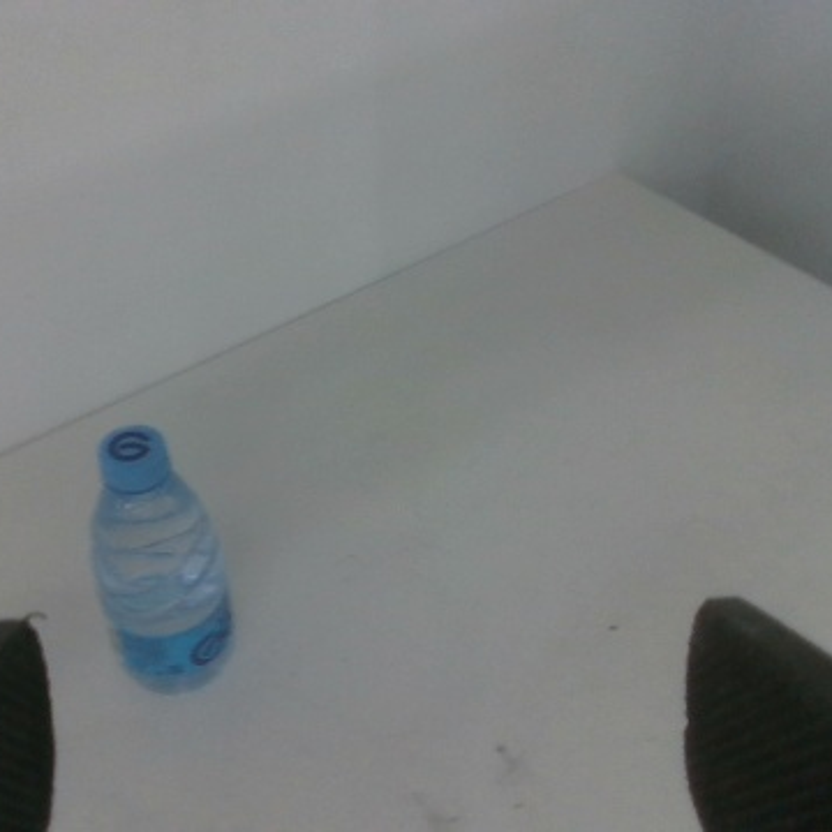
gripper tip distance to the bottle: 0.388 meters.
